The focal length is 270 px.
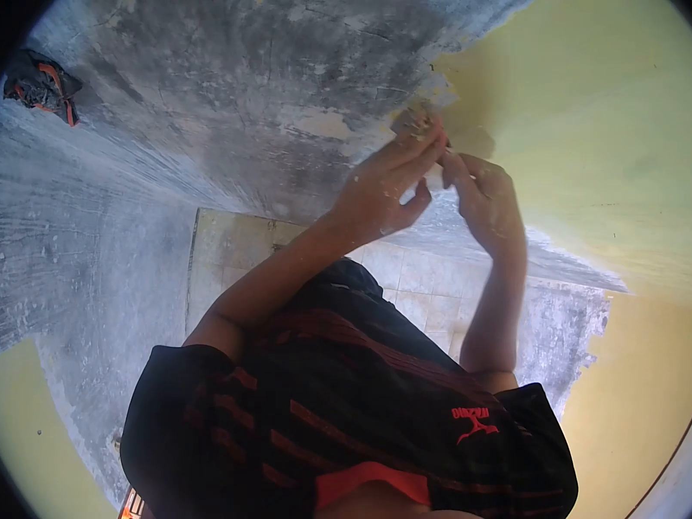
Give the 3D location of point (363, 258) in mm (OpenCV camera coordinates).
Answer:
(153, -10, 2302)

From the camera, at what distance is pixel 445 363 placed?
25.9 cm

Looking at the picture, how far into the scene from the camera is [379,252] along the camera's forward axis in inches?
89.86

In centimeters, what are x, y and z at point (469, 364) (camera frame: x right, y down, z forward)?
(19.8, 17.0, 37.4)

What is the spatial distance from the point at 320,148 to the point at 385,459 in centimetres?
44.7

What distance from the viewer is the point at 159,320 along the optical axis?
1.38 metres

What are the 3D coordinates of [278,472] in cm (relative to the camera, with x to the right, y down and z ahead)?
(-4.8, 14.0, 13.0)

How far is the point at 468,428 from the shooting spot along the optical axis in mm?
169

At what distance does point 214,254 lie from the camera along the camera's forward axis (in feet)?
6.59

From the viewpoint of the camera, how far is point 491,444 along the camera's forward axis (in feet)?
0.50

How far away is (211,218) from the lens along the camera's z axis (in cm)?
194.5

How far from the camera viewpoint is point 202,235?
76.59 inches

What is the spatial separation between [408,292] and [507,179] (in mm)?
2341

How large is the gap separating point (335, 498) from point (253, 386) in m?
0.11

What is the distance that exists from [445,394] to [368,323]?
13.9 centimetres

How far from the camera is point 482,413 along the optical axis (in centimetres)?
18.4
